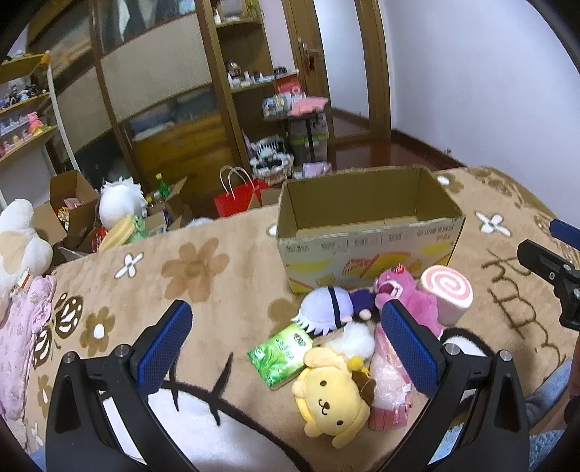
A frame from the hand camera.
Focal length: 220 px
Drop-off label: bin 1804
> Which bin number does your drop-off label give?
The label gives bin 1804.
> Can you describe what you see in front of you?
A gripper with blue pads reaches toward a pile of soft toys and packets beside an open box on a flower-patterned blanket, with wooden cabinets and a doorway behind.
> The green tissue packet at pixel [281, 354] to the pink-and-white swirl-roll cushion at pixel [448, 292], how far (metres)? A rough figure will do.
0.21 m
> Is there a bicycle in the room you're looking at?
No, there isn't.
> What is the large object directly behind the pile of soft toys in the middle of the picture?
It is an open, empty cardboard box.
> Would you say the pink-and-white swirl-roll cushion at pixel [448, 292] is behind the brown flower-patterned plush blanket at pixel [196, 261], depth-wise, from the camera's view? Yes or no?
no
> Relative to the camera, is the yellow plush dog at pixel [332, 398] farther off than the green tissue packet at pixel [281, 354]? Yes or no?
no
